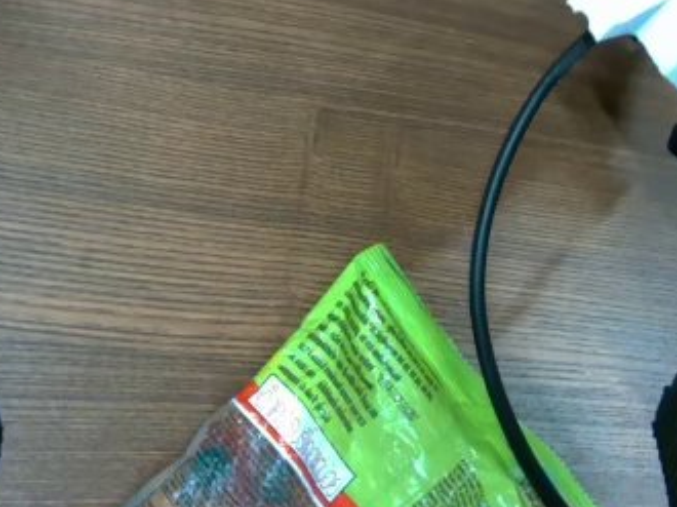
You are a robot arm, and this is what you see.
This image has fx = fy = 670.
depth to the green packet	0.225 m.
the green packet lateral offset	0.008 m to the right.
